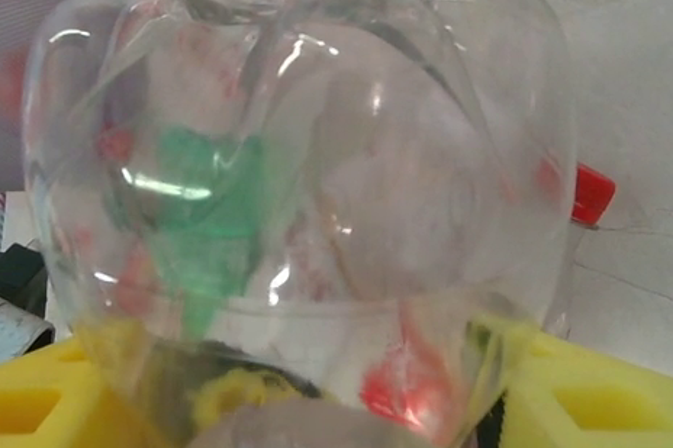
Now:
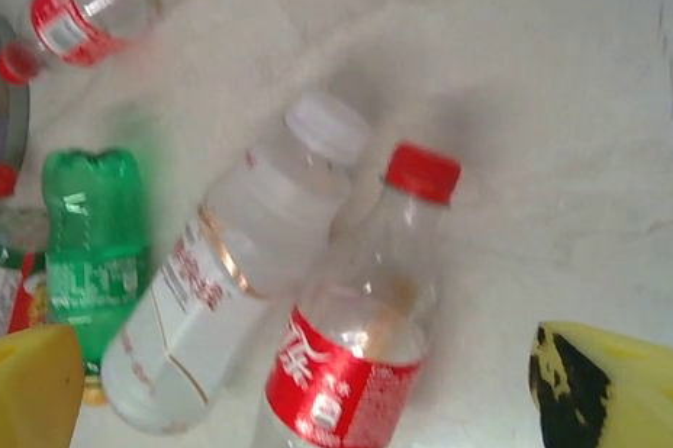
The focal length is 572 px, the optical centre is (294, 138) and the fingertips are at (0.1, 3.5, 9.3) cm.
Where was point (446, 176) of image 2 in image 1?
[596, 194]
